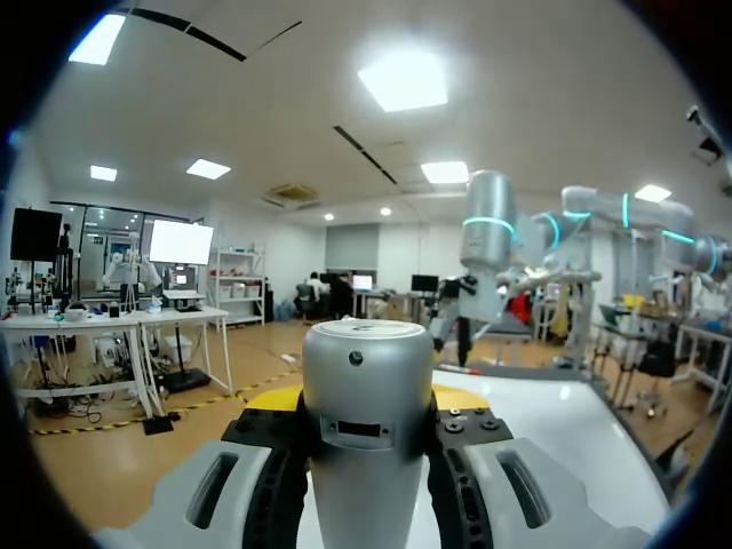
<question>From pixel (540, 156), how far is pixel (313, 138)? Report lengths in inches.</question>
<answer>108.5 inches</answer>
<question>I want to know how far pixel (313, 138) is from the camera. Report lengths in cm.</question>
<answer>240.5 centimeters</answer>
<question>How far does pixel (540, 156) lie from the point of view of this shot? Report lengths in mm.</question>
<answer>2136 millimeters</answer>
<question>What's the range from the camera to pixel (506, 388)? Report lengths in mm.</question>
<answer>570 millimeters</answer>
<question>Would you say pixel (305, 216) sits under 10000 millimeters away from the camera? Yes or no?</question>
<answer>Yes</answer>
